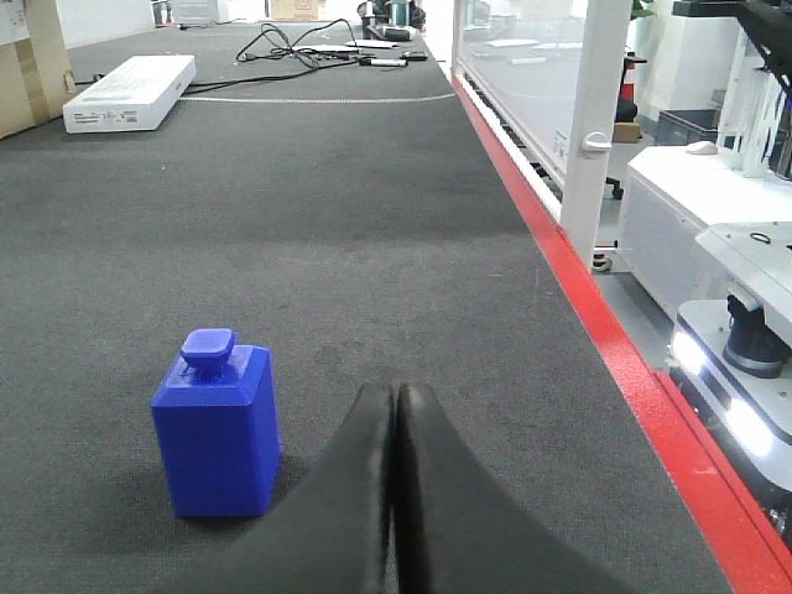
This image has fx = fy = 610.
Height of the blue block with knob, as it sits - 8.9 centimeters.
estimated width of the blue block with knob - 5.9 centimeters.
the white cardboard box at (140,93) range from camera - 108.8 centimeters.
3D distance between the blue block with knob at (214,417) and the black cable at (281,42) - 212.0 centimeters.
